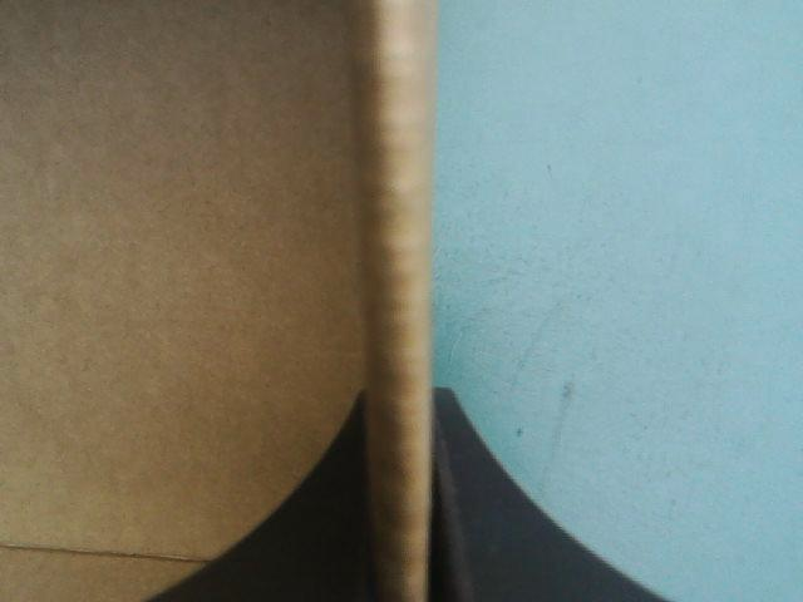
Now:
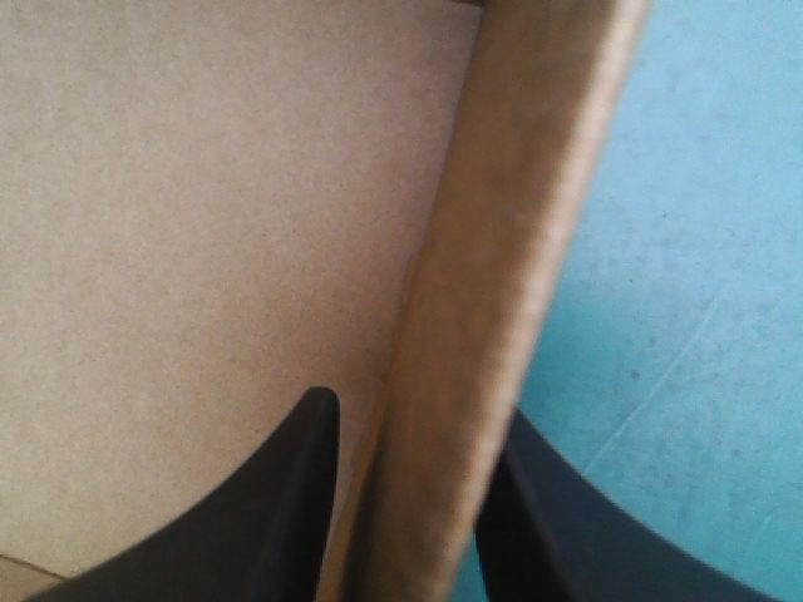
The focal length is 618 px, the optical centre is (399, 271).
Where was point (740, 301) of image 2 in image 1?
[447, 249]
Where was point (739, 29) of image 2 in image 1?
[442, 161]
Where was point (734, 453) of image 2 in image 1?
[447, 306]
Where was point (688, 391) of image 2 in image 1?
[429, 282]
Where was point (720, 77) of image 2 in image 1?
[437, 175]
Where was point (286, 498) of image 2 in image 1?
on the gripper
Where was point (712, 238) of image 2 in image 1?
[436, 227]
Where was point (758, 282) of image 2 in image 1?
[452, 242]
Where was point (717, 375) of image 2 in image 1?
[439, 276]
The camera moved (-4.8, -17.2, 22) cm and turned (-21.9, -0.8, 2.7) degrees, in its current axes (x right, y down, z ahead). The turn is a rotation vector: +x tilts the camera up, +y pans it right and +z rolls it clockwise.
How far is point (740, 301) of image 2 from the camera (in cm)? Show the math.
Match in image 1: (447, 249)
Lens distortion: small
Corrected for the turn = (447, 249) rotated by (21.9, 0.8, -2.7) degrees = (454, -6)
Disparity in y = -6 − 301 = -307 px
Pixels from centre = -6 − 271 = -277 px
Depth = (focal length × move down − pixels from centre × move ahead) / disparity = (618 × (-17.2) − (-277) × 22) / (-307) = (-10629.6 − (-6094)) / (-307) = -4535.6 / (-307) = 14.8 cm
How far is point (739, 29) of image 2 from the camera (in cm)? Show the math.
Match in image 1: (442, 161)
Lens distortion: small
Corrected for the turn = (442, 161) rotated by (21.9, 0.8, -2.7) degrees = (446, -118)
Disparity in x = 446 − 739 = -293 px
Pixels from centre = 446 − 399 = 47 px
Depth = (focal length × move right − pixels from centre × move ahead) / disparity = (618 × (-4.8) − 47 × 22) / (-293) = (-2966.4 − 1034) / (-293) = -4000.4 / (-293) = 13.7 cm
